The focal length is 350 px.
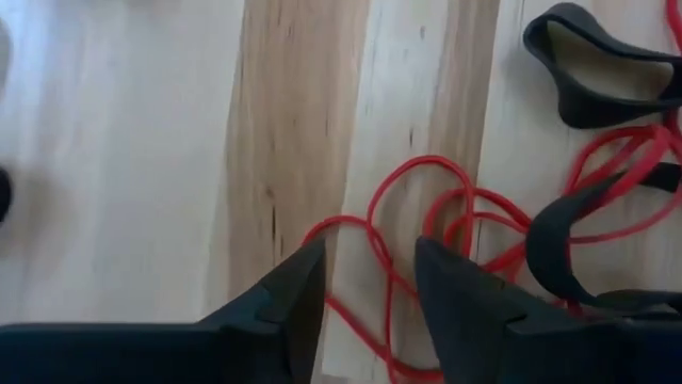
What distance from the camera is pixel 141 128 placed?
12.2 cm

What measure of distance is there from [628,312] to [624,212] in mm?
34

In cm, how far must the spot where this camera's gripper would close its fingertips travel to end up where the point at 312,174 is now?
3.4

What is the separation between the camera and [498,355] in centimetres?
6.1

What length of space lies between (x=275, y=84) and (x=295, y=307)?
83mm

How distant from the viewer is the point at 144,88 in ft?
0.400

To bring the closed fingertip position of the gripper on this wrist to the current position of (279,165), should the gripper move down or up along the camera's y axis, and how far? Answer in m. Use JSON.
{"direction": "up", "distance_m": 0.029}

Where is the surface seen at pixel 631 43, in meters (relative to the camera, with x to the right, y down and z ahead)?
(0.096, -0.051, 0.114)

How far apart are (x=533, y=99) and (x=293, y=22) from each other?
8.6cm

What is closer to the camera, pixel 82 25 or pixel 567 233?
pixel 567 233

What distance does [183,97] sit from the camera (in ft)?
0.398

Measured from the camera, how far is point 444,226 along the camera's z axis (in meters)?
0.116

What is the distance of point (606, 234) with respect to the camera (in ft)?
0.369

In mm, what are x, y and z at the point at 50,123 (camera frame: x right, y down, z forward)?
(-106, -26, 123)

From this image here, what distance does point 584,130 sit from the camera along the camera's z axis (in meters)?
0.114

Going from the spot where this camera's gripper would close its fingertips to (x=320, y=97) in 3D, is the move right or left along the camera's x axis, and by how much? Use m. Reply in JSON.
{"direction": "left", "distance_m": 0.018}

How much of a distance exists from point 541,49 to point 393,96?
0.047 m

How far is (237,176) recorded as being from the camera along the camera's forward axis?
120 millimetres

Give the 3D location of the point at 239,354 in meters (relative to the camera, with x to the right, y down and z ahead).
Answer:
(-0.011, 0.018, 0.038)

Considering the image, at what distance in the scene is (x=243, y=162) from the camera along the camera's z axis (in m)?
0.120

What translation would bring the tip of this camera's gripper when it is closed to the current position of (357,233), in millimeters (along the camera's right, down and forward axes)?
(-5, -6, 8)

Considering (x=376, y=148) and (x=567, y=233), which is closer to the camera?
(x=567, y=233)

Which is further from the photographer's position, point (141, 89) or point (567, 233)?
point (141, 89)

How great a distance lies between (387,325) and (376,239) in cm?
2.9
